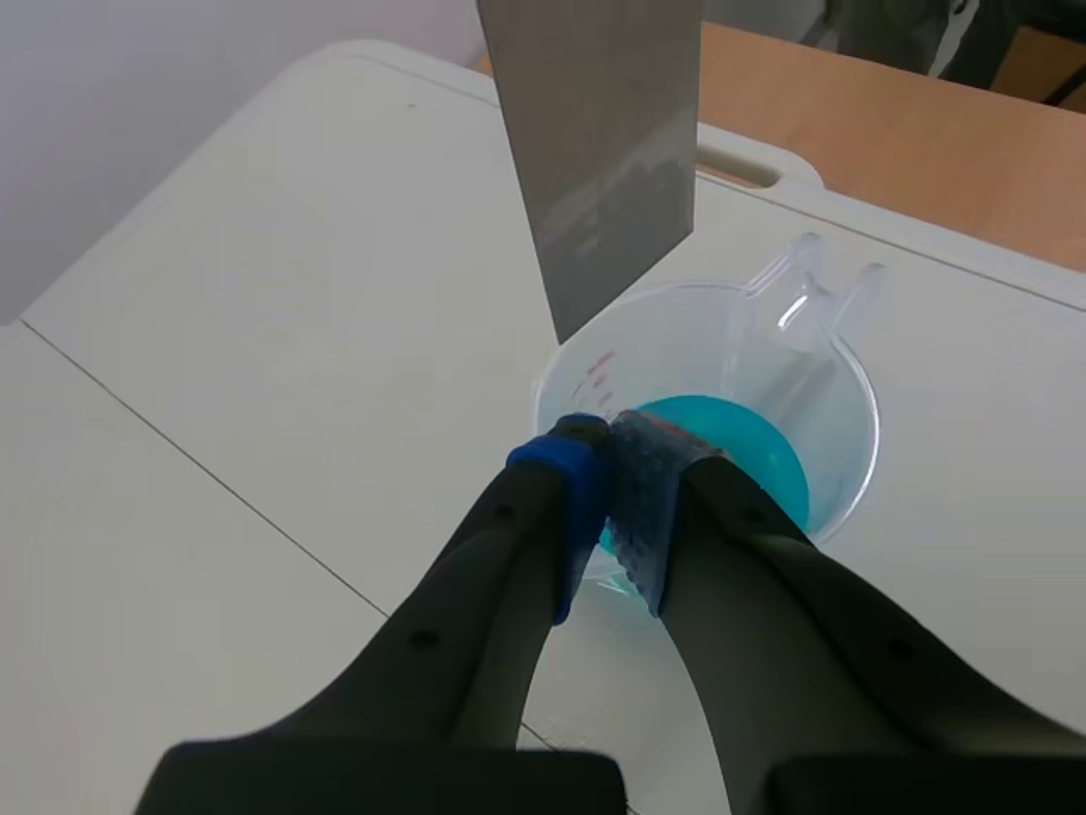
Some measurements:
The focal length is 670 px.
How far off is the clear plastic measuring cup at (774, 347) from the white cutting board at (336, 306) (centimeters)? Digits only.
22.2
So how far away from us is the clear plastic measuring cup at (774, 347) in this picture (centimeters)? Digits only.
21.8
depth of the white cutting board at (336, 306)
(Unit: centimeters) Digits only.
34.0
